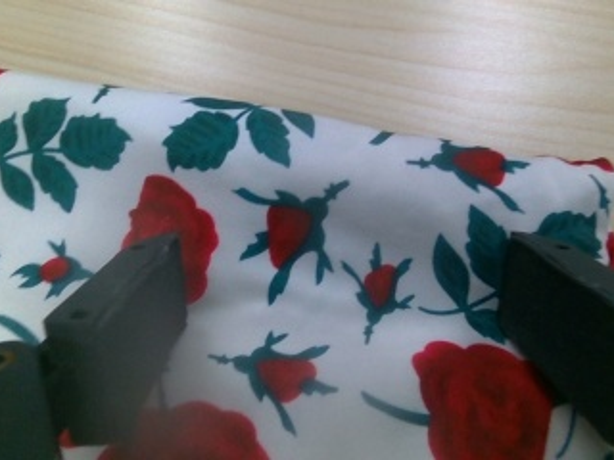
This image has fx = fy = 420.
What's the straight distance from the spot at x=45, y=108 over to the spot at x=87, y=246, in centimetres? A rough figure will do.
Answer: 4 cm
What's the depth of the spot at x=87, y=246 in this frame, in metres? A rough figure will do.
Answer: 0.10 m
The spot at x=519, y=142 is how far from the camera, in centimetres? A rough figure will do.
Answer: 13 cm
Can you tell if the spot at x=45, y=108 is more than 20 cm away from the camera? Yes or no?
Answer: no
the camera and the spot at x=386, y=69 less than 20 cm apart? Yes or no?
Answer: yes
